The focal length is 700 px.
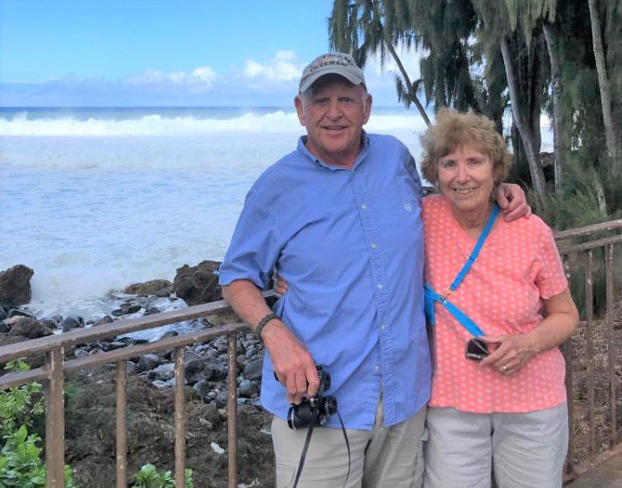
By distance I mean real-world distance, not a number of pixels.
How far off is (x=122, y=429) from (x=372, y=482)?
0.70 meters

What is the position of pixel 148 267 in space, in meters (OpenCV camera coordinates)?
(-3.21, 0.45, 13.92)

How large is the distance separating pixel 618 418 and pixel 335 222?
2.82 meters

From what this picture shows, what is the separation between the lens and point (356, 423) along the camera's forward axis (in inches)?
70.9

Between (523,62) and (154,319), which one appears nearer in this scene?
(154,319)

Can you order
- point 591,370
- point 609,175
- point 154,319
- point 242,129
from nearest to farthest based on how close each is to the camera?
point 154,319
point 591,370
point 609,175
point 242,129

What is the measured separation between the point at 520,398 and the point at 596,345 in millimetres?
4224

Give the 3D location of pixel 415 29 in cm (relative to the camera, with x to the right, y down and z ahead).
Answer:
(183, -375, 1234)

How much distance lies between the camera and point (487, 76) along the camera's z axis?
12.4 metres

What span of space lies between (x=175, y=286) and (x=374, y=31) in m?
7.14

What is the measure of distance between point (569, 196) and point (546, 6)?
2.33 m

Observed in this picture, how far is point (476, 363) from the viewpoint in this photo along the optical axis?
1899 mm

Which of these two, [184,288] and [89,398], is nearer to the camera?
[89,398]

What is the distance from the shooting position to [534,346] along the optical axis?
1.89 m

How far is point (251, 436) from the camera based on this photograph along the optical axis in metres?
4.77

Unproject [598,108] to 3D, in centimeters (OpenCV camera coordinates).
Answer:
(351, -165, 860)

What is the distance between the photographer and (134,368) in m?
6.79

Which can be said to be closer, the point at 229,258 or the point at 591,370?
the point at 229,258

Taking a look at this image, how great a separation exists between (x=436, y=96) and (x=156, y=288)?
6.77m

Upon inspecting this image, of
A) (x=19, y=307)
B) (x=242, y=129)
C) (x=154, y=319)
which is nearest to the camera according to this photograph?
(x=154, y=319)

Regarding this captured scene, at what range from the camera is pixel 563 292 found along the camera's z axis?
1.98 m

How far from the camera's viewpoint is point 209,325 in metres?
8.16

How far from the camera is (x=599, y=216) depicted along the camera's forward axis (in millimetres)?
7164
